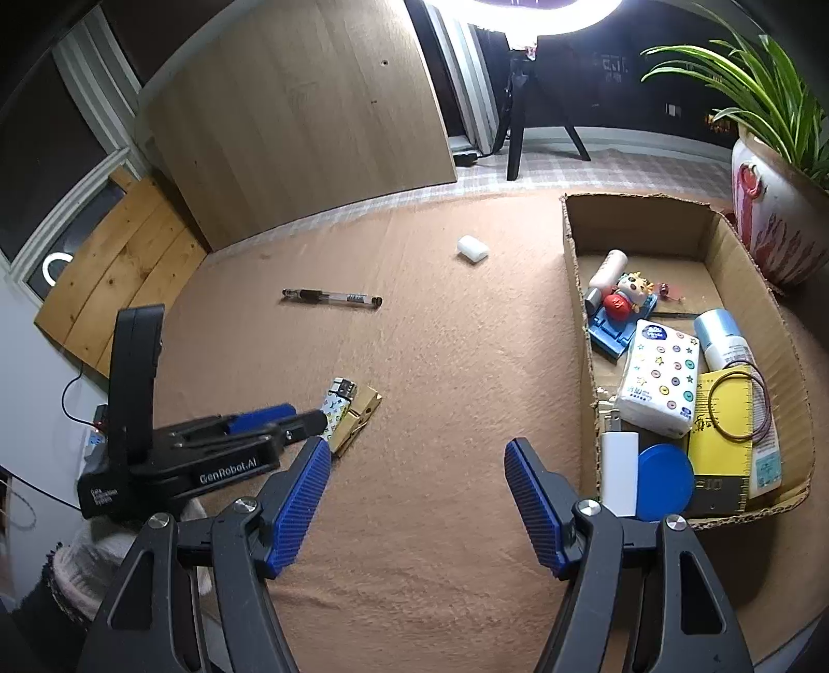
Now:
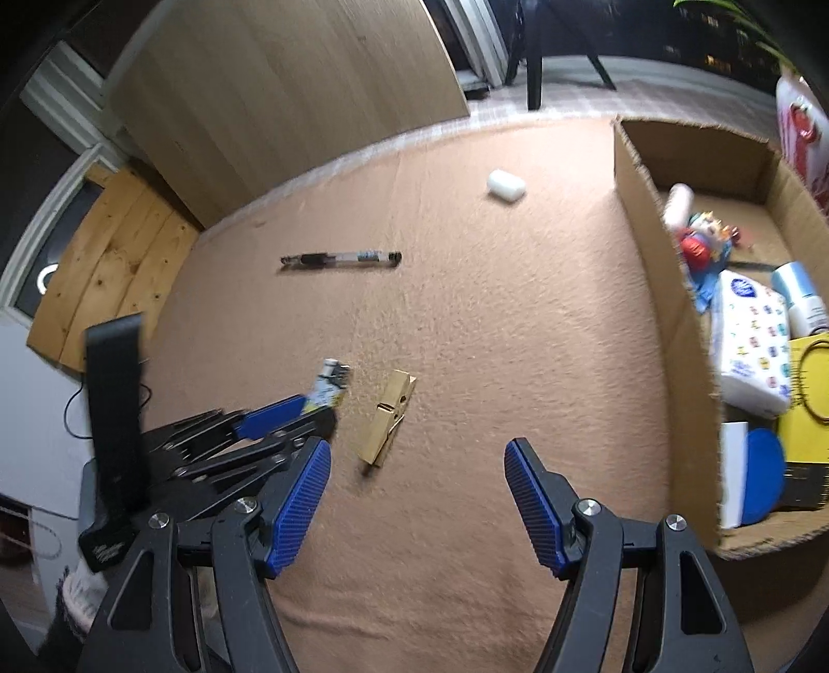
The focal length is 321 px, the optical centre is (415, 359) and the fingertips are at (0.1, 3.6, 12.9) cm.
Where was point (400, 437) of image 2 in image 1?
[365, 440]
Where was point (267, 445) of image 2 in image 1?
[257, 440]
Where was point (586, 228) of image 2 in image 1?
[532, 286]
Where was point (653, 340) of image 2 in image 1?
[574, 376]
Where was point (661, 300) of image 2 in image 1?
[579, 345]
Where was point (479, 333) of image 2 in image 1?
[433, 365]
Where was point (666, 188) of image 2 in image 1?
[604, 252]
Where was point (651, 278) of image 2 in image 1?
[576, 327]
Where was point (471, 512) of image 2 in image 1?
[415, 501]
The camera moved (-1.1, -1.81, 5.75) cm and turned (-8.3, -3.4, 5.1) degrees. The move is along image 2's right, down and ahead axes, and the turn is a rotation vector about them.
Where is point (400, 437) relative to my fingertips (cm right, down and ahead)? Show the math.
Match in image 1: (365, 440)
Lens distortion: small
Corrected for the turn = (365, 440) rotated by (8.3, 3.4, -5.1) degrees = (391, 395)
Parallax in y = 395 - 437 = -42 px
Pixels from centre = 395 - 359 = 36 px
Depth = (focal length * move down - pixels from centre * move ahead) / parallax = (321 * (-1.81) - 36 * 5.75) / (-42) = (-581.01 - 207) / (-42) = -788.01 / (-42) = 18.8 cm
Right of the camera = (x - centre x) * depth / focal length = (400 - 415) * 18.8 / 321 = -0.9 cm
Down from the camera = (y - centre y) * depth / focal length = (437 - 359) * 18.8 / 321 = 4.6 cm
Offset = (right, down, depth) - fingertips = (-0.9, 4.6, 18.8) - (0.1, 3.6, 12.9) = (-1.0, 1.0, 5.9) cm
Between the fingers? no
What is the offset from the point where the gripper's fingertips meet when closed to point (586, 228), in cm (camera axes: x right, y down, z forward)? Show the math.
Match in image 1: (532, 286)
Lens distortion: too large to triangulate
Depth: about 19.3 cm
Right of the camera: about 12.3 cm
Down from the camera: about -9.4 cm
Offset = (right, down, depth) - fingertips = (12.3, -9.4, 19.3) - (0.1, 3.6, 12.9) = (12.2, -13.0, 6.4) cm
Between the fingers? no
